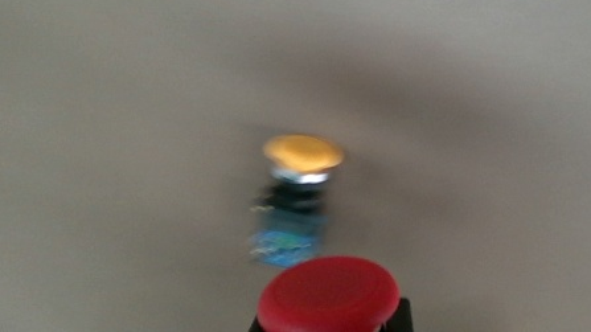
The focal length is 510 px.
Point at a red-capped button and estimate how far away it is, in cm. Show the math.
Pixel: (324, 306)
Edges: (258, 305), (395, 305)
Apparent size = 395 - 258 = 137 px
Actual size ≈ 3.8 cm
Distance = focal length * actual size / apparent size = 510 * 3.8 / 137 = 14.1 cm
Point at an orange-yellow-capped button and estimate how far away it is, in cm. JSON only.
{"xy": [298, 154], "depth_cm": 29.8}
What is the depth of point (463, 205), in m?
0.331
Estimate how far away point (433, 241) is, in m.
0.339
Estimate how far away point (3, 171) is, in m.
0.346
